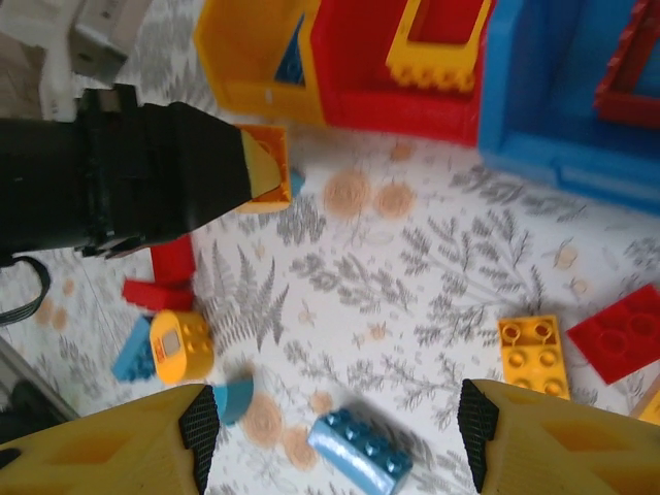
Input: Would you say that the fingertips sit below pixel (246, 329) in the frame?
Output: Yes.
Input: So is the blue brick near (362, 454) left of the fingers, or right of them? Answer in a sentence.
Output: To center on the blue brick near (362, 454), the arm must translate right.
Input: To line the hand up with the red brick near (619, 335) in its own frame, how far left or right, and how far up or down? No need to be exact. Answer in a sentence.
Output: In the gripper's own frame, pointing the fingers straight at the red brick near (619, 335) calls for a shift of 15 cm to the right and 6 cm down.
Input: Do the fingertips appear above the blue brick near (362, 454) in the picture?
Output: Yes.
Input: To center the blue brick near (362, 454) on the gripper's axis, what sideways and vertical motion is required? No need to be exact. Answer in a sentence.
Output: The in-plane displacement from the gripper axis to the blue brick near (362, 454) amounts to 2 cm to the right and 15 cm down.
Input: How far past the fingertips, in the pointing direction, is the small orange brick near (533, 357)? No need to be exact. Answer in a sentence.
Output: To be level with the small orange brick near (533, 357), the gripper must still advance 11 cm.
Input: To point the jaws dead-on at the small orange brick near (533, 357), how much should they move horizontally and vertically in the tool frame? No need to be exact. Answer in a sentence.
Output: The in-plane displacement from the gripper axis to the small orange brick near (533, 357) amounts to 11 cm to the right and 8 cm down.
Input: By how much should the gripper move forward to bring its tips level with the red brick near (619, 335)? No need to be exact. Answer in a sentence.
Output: Only counting the approach direction, the red brick near (619, 335) is forward of the fingertip plane by 10 cm.
